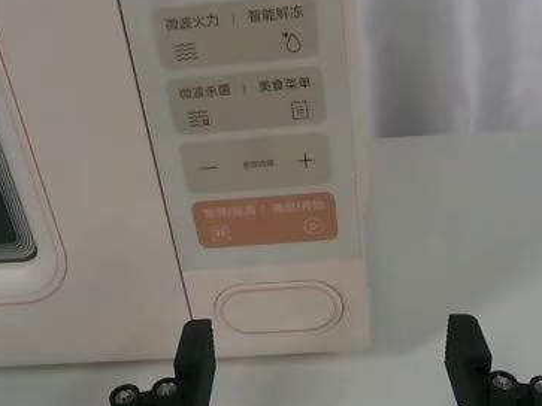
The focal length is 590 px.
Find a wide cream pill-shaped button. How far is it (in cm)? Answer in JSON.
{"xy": [281, 308], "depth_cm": 26.4}
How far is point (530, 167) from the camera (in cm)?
44.2
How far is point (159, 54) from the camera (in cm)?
21.6
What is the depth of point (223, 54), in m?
0.21
